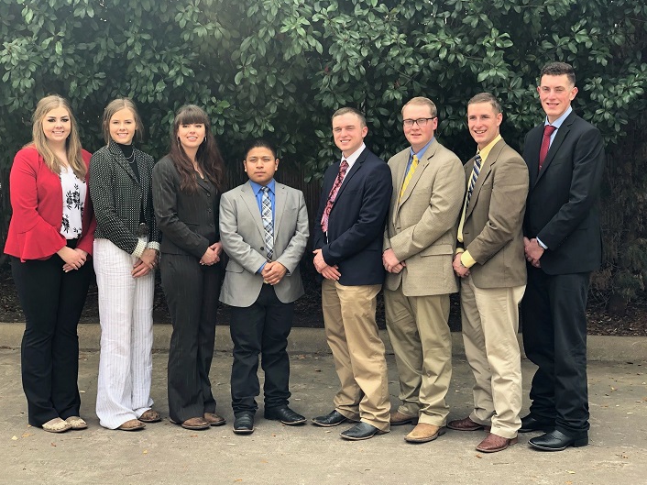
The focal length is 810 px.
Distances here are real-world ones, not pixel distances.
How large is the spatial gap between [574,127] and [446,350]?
1605 millimetres

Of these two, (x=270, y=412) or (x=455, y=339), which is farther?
(x=455, y=339)

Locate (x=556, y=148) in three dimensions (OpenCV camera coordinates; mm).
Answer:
(1441, -583, 5050)

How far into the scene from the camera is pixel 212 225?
5.51 m

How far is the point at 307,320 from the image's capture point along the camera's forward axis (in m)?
8.36

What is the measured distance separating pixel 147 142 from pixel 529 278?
3.56m

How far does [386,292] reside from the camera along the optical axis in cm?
541

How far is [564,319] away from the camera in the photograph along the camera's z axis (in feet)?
16.5

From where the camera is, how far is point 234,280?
17.9ft

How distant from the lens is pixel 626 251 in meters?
8.06

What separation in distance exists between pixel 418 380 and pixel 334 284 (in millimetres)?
855

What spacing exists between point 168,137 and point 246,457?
10.2 feet

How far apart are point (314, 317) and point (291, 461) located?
3.70 metres

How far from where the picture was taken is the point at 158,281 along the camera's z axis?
976cm

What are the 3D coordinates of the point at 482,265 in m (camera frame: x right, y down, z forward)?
(0.99, 0.14, 5.08)

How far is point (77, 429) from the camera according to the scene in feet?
17.7

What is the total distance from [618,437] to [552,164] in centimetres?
179

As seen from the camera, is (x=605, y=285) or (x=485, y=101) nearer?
(x=485, y=101)

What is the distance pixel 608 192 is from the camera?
8127mm

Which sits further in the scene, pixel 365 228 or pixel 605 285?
pixel 605 285

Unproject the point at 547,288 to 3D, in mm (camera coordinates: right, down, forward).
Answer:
(1431, 293, 5214)

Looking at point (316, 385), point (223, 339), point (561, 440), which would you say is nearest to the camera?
point (561, 440)

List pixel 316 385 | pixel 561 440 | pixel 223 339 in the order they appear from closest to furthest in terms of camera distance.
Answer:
pixel 561 440 < pixel 316 385 < pixel 223 339
